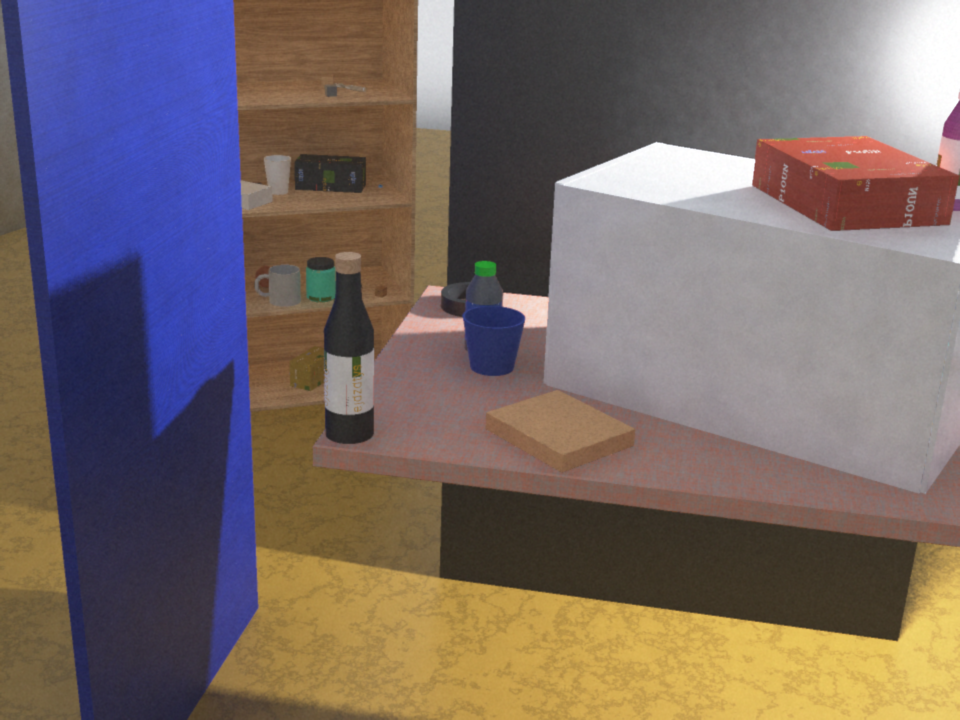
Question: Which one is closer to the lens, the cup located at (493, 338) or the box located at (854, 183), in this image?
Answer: It's the box.

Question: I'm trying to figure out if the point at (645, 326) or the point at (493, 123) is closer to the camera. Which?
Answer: The point at (645, 326).

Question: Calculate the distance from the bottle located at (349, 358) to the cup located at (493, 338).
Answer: 0.9 ft or so.

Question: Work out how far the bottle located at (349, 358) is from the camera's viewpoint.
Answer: 4.9 ft.

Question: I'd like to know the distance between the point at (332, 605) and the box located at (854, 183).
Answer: That's roughly 4.6 ft.

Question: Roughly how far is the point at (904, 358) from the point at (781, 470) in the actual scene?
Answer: Straight line: 0.6 ft.

